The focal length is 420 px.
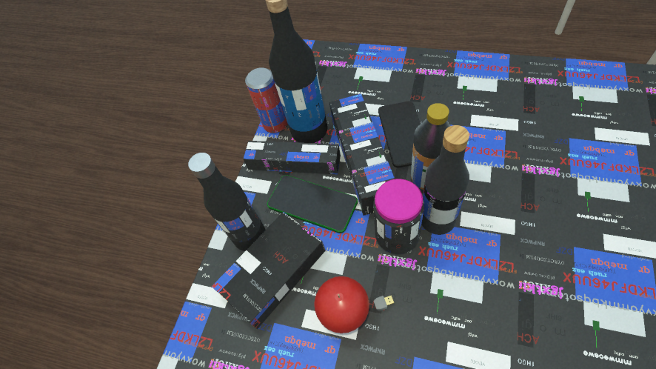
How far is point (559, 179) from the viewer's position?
720 millimetres

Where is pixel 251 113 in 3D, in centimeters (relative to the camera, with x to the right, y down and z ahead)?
(-33.6, -30.9, 182.0)

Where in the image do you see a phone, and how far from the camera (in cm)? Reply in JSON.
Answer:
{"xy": [399, 130], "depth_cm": 80.7}

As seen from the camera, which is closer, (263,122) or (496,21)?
(263,122)

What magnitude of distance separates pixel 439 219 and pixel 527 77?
41.1cm

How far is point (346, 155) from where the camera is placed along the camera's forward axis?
743 millimetres

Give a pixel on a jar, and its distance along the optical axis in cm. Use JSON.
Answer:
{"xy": [397, 215], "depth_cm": 58.4}

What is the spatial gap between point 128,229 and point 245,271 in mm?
1123

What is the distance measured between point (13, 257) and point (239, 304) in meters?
1.431

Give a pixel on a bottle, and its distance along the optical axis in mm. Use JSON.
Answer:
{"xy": [295, 76], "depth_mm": 676}

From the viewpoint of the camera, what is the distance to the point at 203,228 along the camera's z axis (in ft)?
5.080

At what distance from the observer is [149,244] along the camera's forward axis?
1.541m

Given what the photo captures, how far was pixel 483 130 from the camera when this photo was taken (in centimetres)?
79.4

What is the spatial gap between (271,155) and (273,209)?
10.3 cm

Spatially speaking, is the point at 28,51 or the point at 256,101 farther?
the point at 28,51

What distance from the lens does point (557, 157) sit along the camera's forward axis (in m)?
0.744

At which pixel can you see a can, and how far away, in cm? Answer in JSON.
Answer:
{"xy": [266, 99], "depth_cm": 76.7}

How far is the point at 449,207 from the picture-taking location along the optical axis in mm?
615

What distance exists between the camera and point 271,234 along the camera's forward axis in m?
0.688

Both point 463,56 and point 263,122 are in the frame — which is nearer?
point 263,122

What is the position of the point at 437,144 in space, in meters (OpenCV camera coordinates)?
(0.164, -0.060, 0.620)
